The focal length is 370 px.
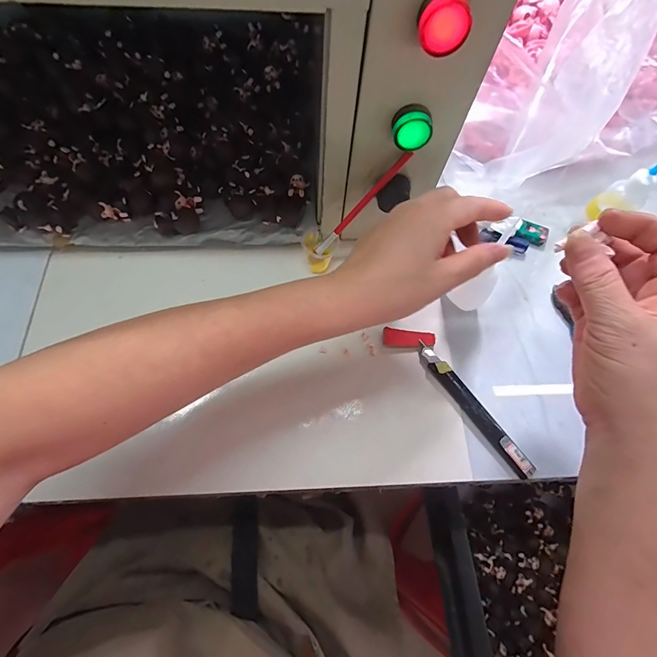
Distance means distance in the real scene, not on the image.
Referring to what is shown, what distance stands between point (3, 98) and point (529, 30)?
0.63 metres

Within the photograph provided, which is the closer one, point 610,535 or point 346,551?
point 610,535

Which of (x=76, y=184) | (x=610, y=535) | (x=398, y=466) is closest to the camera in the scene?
(x=610, y=535)

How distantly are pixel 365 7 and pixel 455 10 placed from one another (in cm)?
4.9

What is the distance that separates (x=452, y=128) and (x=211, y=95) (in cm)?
30.2

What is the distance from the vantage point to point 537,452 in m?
0.32

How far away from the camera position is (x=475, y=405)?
0.33 metres

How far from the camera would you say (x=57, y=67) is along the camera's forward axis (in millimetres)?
394

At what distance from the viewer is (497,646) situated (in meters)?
0.47

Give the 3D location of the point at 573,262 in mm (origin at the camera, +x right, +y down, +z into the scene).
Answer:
(150, -40, 225)

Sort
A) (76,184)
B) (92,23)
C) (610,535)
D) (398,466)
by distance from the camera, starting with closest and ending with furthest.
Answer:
(610,535), (398,466), (76,184), (92,23)

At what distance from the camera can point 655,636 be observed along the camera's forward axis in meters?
0.19

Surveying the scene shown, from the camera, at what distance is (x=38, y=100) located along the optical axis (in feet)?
1.30

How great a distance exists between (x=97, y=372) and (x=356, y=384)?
0.22 meters

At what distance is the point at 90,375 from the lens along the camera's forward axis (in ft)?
0.59

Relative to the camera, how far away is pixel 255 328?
208 mm

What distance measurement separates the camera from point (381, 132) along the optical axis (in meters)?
0.28

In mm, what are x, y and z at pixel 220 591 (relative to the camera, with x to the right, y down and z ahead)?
(-106, 258, 359)

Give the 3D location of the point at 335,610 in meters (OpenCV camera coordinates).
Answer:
(0.007, 0.287, 0.373)

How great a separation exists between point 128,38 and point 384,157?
335 mm

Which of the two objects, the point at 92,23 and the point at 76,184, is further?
the point at 92,23

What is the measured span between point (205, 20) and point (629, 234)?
1.568ft
